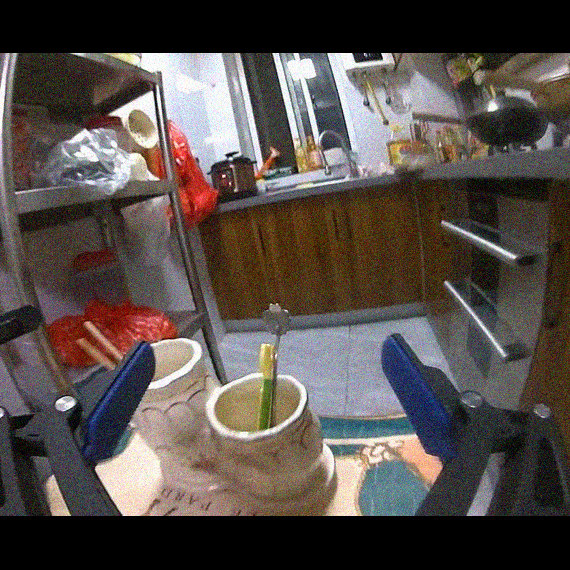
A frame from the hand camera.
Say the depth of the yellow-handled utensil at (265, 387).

Estimated at 24.0 centimetres.

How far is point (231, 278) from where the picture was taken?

The camera is 168.9 centimetres from point (231, 278).

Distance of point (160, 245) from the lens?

Looks like 104.1 centimetres.

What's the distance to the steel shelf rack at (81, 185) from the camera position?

It's 45.6 centimetres away.

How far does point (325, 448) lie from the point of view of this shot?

Estimated at 25.9 centimetres.

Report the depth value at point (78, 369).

It's about 50.9 centimetres away.

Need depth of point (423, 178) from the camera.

I'd estimate 101.6 centimetres.

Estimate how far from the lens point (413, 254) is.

About 141.3 centimetres.

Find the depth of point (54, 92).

49.7 centimetres.

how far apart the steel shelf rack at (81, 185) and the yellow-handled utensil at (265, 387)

53.1 centimetres or so.

